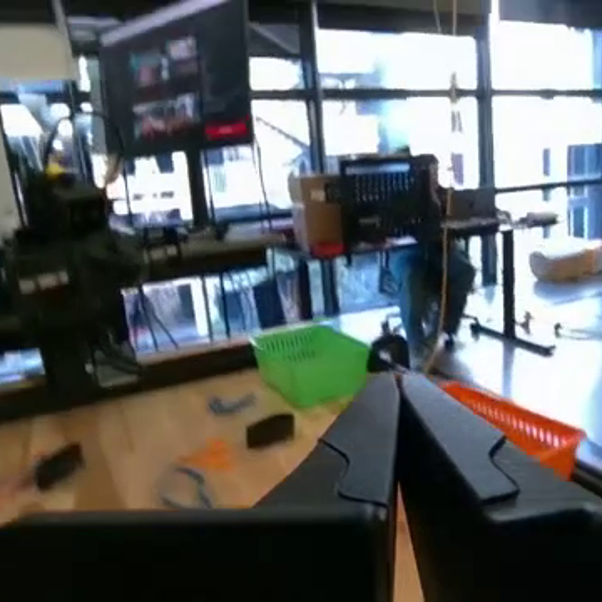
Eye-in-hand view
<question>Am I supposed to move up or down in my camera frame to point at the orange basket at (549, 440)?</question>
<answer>Down, as the camera sees it.</answer>
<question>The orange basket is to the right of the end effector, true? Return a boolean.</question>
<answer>true</answer>
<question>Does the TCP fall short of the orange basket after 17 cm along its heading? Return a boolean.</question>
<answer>true</answer>
